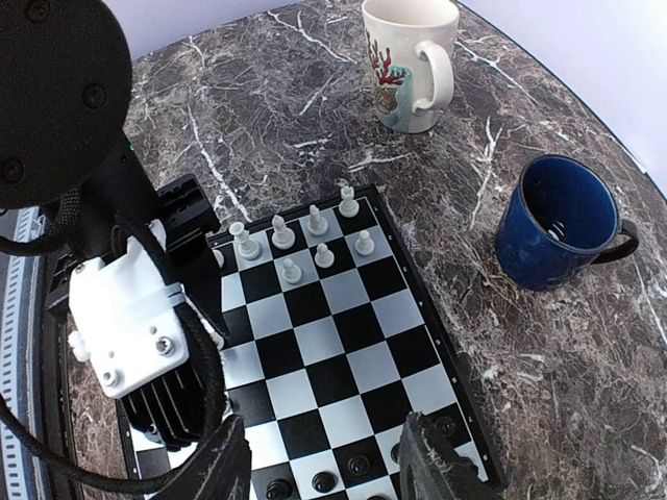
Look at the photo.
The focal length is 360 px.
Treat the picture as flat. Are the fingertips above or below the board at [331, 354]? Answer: below
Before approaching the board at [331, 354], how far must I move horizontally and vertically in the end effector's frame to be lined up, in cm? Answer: 0.5 to the right and 9.3 down
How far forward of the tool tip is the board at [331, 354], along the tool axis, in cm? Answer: 13.7
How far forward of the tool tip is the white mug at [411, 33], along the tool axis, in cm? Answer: 25.2
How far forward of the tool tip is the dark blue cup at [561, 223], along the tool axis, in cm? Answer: 19.4
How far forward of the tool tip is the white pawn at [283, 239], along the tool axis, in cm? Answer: 21.1
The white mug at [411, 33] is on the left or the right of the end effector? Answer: right
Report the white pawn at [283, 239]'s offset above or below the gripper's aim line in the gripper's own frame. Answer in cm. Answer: 3.2 down
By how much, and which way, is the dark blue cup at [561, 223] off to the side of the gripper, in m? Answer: 0.211 to the right
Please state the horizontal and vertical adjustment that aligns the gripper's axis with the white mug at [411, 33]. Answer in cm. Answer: 7.3 to the right and 14.2 up
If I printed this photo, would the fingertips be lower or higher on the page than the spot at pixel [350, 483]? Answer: higher
